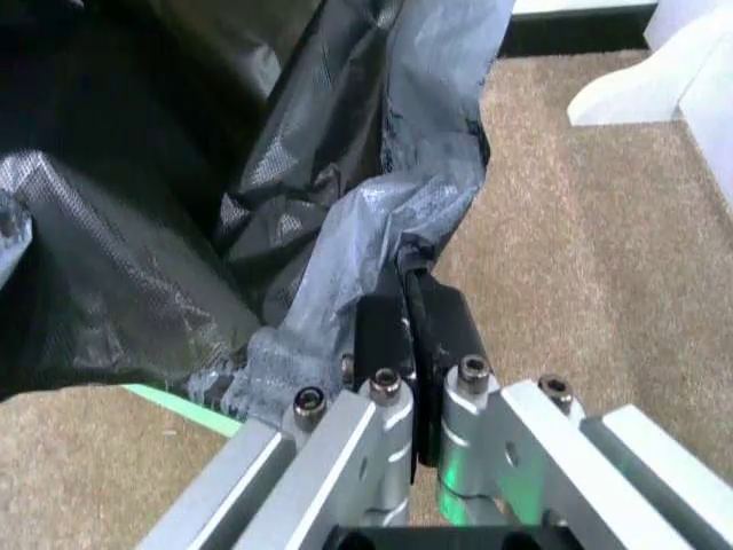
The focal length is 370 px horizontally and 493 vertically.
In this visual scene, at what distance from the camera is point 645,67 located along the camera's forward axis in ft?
1.591

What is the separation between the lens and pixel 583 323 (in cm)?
41.9

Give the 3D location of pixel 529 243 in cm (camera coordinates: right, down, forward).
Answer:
(20.5, -3.1, 45.7)

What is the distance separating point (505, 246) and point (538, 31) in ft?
0.898

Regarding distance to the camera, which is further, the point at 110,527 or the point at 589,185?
the point at 589,185

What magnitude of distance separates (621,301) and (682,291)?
7.4 centimetres

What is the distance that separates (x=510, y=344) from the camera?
1.351 ft

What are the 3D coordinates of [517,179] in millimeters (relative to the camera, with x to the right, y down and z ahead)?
(203, -97, 491)

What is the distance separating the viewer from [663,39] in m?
0.523

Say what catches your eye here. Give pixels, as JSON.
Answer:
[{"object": "bag", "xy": [136, 229]}]

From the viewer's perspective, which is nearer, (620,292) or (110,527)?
(110,527)

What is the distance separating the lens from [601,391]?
0.390 metres

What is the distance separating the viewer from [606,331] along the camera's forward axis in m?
0.415

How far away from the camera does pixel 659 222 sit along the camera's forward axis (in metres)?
0.465

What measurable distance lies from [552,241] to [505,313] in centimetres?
10.2

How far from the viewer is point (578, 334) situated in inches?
16.30

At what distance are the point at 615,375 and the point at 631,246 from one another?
0.443 ft
